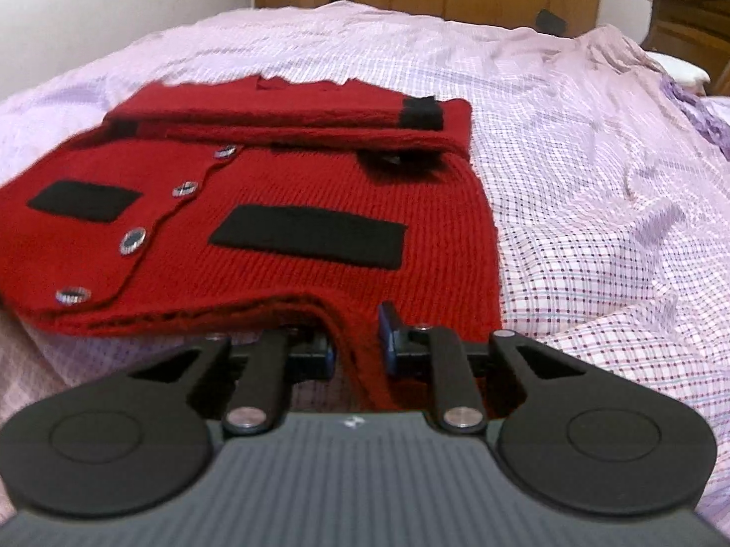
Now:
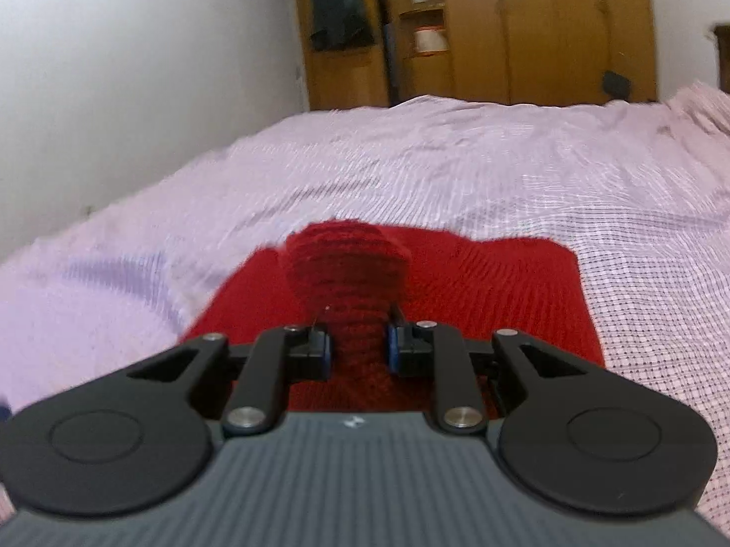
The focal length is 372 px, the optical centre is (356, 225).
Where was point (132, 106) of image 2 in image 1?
[89, 1]
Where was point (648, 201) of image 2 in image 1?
[458, 68]
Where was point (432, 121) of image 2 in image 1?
[338, 18]
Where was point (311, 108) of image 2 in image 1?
[256, 9]
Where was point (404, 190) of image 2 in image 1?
[279, 52]
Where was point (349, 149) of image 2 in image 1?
[258, 31]
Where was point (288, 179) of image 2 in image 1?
[204, 46]
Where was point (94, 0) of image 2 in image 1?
out of view
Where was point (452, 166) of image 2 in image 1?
[326, 42]
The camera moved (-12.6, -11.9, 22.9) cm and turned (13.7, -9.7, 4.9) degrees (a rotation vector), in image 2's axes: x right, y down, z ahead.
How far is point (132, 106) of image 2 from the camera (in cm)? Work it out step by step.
In image 1: (89, 1)
Lens distortion: too large to triangulate
Estimated depth ≈ 169.5 cm
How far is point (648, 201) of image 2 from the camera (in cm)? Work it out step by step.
In image 1: (458, 68)
Lens distortion: too large to triangulate
Estimated depth ≈ 38.3 cm
